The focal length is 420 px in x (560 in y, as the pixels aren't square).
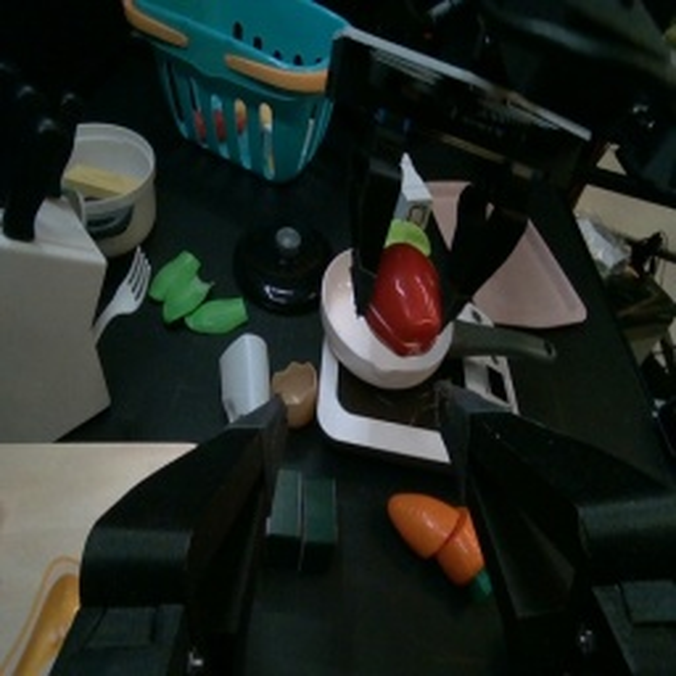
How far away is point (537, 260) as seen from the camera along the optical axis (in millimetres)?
542

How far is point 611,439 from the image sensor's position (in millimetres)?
399

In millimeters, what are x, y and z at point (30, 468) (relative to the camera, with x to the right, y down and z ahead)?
(-131, 40, 174)

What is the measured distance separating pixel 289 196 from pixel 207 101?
0.124m

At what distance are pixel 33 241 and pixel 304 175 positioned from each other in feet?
1.176

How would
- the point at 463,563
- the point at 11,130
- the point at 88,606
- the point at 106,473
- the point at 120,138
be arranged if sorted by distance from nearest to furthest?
the point at 88,606 → the point at 106,473 → the point at 11,130 → the point at 463,563 → the point at 120,138

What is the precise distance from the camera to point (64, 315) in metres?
0.256

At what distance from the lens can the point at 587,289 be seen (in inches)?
20.80

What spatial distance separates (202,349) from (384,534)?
0.194 meters

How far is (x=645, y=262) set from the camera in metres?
0.991

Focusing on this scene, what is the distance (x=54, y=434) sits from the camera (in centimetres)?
28.5

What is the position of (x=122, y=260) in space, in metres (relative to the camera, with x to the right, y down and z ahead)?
(-0.214, -0.061, 0.405)

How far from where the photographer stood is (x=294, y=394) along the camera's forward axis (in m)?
0.324

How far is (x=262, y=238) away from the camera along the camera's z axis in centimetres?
43.9

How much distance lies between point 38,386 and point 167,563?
0.254 m

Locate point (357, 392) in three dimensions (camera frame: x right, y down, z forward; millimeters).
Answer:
(14, 30, 326)

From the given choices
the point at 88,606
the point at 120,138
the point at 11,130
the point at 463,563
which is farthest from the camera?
the point at 120,138

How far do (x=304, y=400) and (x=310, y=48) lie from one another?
427 millimetres

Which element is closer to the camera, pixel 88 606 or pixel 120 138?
pixel 88 606

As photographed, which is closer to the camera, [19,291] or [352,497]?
[19,291]

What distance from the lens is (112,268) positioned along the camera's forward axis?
0.397 metres

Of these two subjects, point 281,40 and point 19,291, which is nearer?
point 19,291

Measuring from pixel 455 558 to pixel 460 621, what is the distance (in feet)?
0.116
